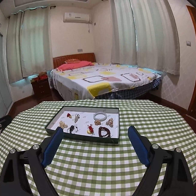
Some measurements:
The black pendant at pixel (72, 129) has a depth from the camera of 0.39 m.
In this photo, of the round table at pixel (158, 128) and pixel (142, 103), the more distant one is pixel (142, 103).
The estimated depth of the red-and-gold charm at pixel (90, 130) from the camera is 0.38 m.
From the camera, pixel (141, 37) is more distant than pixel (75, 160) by 1.10 m.
